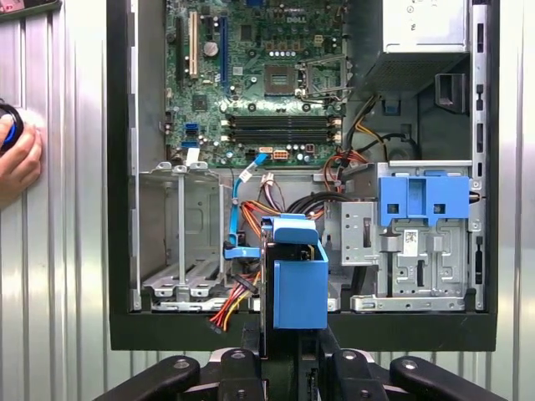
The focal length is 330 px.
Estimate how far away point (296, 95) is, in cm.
45.3
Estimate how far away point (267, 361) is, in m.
0.123
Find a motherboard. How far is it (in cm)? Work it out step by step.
Pixel: (257, 74)
Edges: (166, 83), (347, 83)
Span in pixels = 347 - 166 = 181 px
Actual span: about 24.5 cm
Depth = focal length * actual span / span in pixels = 330 * 24.5 / 181 = 44.7 cm
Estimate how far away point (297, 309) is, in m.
0.116
